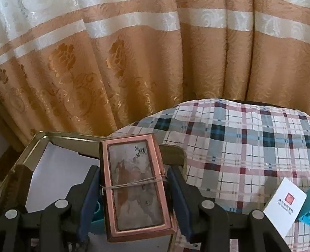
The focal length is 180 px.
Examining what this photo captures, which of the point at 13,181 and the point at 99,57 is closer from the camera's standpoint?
the point at 13,181

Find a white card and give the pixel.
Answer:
(284, 206)

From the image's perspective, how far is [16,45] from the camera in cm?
37.5

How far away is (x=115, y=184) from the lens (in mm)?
105

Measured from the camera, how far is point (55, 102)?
550mm

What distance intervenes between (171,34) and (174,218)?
0.935 ft

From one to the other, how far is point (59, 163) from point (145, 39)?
1.015 feet

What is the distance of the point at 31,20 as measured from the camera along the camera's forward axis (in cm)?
29.7

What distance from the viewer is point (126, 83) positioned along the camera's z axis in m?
0.389

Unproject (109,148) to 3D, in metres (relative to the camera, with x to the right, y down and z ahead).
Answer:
(-0.031, 0.016, 0.120)

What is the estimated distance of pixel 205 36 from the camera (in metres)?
0.277

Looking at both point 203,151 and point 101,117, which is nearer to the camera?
point 203,151

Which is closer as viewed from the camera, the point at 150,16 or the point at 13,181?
the point at 13,181

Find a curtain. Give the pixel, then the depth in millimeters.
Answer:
(131, 42), 371 millimeters

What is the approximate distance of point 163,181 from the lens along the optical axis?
10.8 cm

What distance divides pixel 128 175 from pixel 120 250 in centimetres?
9.2

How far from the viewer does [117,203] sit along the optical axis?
0.097 metres

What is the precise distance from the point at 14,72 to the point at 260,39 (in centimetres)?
79.3

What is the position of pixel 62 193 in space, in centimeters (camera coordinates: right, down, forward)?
(-11.0, 8.4, 18.2)

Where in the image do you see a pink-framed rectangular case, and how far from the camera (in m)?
[135, 185], 0.105 m
